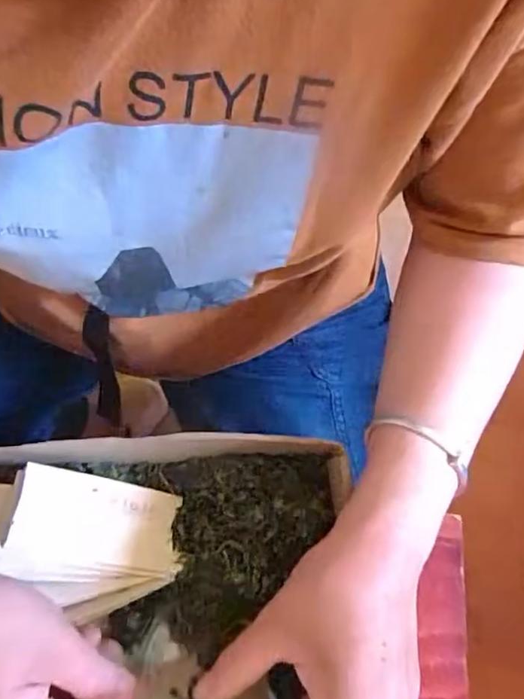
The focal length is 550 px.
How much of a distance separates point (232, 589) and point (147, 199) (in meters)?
0.249

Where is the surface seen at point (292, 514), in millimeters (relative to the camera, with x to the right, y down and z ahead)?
(18, 107, 367)

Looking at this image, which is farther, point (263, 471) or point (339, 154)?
point (263, 471)

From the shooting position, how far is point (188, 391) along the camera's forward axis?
482mm

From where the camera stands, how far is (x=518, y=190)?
293mm

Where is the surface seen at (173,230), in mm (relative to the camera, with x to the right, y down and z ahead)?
(-48, -63, 282)

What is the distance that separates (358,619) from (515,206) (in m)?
0.224

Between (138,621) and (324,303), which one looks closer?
(138,621)

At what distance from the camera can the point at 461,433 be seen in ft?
1.021

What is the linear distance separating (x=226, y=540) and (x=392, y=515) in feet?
0.410

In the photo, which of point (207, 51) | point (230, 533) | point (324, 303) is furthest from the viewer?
point (324, 303)

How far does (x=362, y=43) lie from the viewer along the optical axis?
207mm

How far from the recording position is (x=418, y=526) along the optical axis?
0.962 feet

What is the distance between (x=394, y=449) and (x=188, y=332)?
192mm

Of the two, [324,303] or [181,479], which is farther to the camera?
[324,303]

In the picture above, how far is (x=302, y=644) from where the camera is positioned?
280 mm

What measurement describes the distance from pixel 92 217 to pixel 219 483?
20.0 cm

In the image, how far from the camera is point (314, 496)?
1.212ft

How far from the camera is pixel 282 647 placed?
0.940 feet

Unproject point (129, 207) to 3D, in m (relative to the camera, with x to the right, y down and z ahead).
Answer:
(-0.067, -0.071, 0.265)

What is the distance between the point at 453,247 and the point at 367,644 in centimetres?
21.8

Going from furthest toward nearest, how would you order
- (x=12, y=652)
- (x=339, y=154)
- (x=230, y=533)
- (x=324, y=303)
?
(x=324, y=303) → (x=230, y=533) → (x=12, y=652) → (x=339, y=154)

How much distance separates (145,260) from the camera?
299mm
